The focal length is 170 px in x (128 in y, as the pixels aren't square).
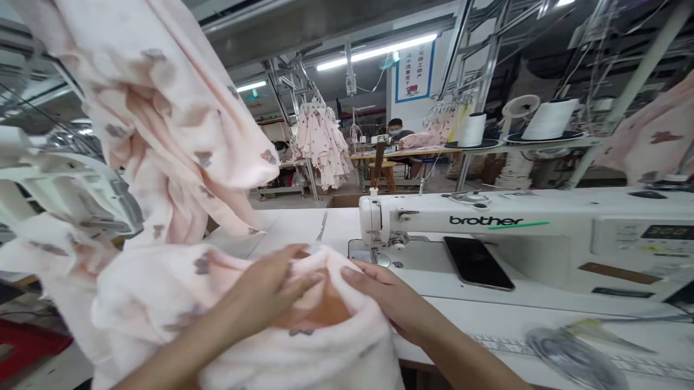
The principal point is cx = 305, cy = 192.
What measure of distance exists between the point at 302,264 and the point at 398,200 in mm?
238

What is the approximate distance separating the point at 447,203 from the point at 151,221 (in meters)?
0.603

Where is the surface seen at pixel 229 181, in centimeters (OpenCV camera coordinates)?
(-14.8, -2.9, 33.0)

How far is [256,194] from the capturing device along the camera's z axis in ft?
8.811

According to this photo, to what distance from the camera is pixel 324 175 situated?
6.713ft

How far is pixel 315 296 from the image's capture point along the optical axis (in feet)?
0.742

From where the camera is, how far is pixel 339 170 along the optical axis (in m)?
2.039

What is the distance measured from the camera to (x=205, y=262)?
7.78 inches

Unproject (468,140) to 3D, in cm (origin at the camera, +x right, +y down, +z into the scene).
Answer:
(45.5, -19.3, 47.2)

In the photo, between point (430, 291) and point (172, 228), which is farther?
point (172, 228)

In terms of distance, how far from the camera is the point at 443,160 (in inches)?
84.02

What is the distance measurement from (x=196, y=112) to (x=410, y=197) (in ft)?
1.376

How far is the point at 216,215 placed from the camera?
38.7 centimetres

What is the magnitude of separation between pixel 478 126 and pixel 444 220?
0.394 m

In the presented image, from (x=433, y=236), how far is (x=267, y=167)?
1.697ft

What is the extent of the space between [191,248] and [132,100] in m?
0.354

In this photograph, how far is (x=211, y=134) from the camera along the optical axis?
0.281 meters

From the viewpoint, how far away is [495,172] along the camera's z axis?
2.268 m

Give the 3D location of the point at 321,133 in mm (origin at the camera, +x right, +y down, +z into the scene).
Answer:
(166, -817, 1761)
